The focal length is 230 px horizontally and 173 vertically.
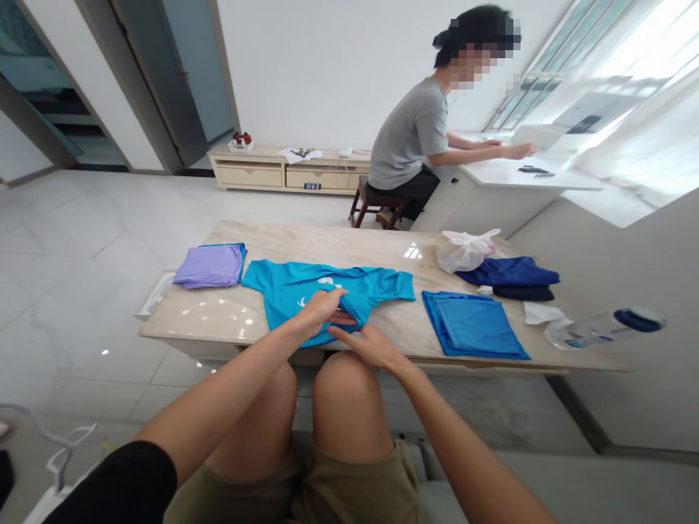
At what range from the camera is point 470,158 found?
1.153m

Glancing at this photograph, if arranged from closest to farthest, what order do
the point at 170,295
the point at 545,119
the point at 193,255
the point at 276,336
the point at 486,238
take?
the point at 276,336
the point at 170,295
the point at 193,255
the point at 486,238
the point at 545,119

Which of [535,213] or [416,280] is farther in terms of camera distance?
[535,213]

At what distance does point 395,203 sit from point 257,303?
1.213 metres

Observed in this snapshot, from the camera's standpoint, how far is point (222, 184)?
1.920 metres

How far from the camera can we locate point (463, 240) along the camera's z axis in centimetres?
89.2

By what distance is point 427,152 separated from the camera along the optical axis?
1.154 meters

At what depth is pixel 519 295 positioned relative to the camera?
89.6cm

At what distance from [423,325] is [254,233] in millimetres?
794

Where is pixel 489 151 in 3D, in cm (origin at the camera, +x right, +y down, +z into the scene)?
(59.4, -64.9, 115.8)

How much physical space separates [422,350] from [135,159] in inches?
127.70

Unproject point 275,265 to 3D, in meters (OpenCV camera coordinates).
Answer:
(-0.274, 0.019, 0.788)

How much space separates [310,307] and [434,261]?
735 millimetres

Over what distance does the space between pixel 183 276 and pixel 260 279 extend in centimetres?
24.6

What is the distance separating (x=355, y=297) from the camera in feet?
1.461

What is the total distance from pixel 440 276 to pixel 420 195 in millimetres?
840

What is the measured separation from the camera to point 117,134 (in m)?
1.742

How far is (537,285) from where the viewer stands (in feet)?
3.025

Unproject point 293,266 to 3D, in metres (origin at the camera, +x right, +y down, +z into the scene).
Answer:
(-0.210, 0.021, 0.811)

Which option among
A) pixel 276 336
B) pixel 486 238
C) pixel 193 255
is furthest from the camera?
pixel 486 238

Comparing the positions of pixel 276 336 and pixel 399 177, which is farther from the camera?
pixel 399 177

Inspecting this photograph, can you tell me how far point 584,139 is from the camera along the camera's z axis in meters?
2.135
